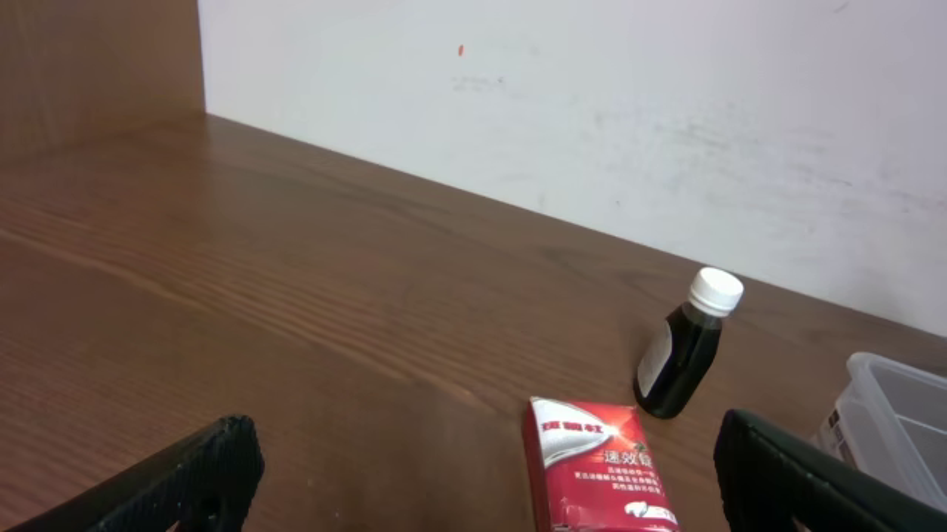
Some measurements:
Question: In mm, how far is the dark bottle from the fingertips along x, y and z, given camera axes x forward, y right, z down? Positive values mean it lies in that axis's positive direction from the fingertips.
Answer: [233, 142, 23]

